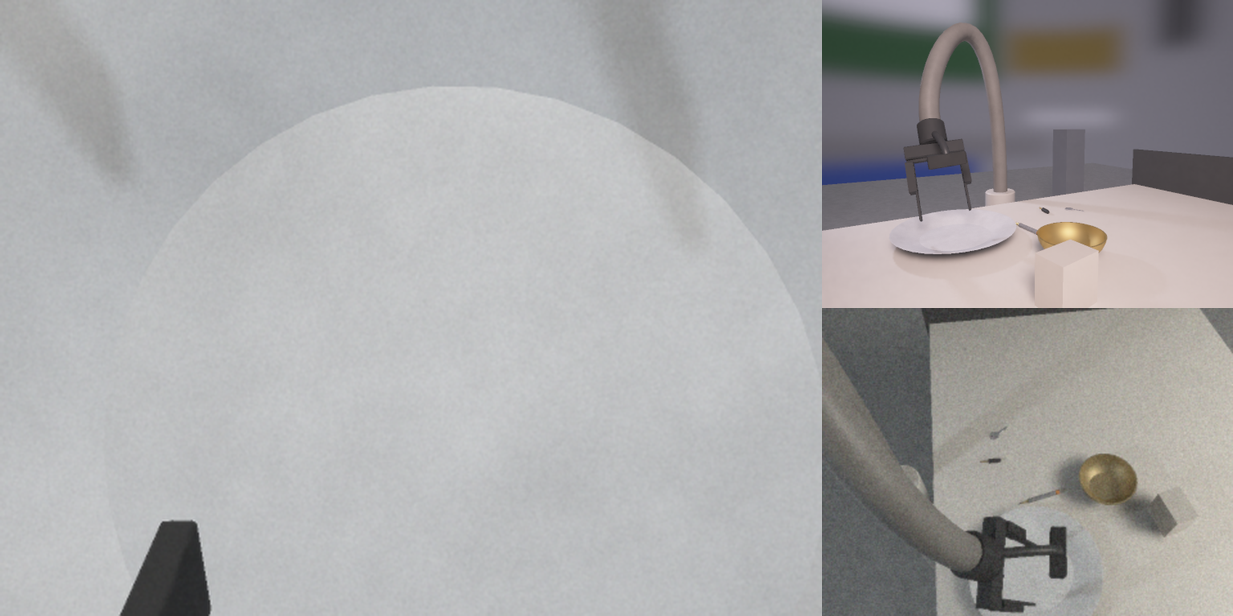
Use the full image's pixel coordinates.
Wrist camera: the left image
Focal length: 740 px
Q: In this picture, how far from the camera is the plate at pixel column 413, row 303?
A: roughly 138 millimetres
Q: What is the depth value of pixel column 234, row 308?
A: roughly 143 millimetres
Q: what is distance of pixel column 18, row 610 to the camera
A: roughly 141 millimetres
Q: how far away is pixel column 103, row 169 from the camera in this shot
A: roughly 141 millimetres
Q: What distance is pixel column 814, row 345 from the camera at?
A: roughly 129 millimetres
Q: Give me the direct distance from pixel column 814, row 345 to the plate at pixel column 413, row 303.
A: roughly 70 millimetres
